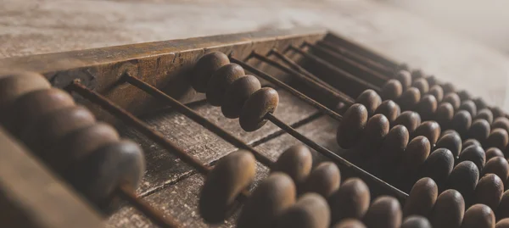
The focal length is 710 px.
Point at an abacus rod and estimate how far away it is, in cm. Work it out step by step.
Pixel: (196, 117)
Endpoints: (126, 75), (272, 163)
Apparent size = √((272 − 126)² + (163 − 75)²) = 170 px
True size ≈ 6.6 cm
Distance from the camera = focal length × true size / apparent size = 710 × 6.6 / 170 = 27.6 cm
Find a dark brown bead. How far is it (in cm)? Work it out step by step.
Pixel: (226, 185)
Endpoints: (204, 219), (248, 152)
Apparent size = √((248 − 204)² + (219 − 152)²) = 80 px
True size ≈ 2.6 cm
Distance from the camera = focal length × true size / apparent size = 710 × 2.6 / 80 = 23.1 cm
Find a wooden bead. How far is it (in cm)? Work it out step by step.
Pixel: (108, 171)
Endpoints: (75, 187), (142, 154)
Apparent size = √((142 − 75)² + (187 − 154)²) = 75 px
True size ≈ 2.2 cm
Distance from the camera = focal length × true size / apparent size = 710 × 2.2 / 75 = 20.8 cm
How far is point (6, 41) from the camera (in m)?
0.327
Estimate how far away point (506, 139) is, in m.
0.363
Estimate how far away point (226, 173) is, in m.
0.226
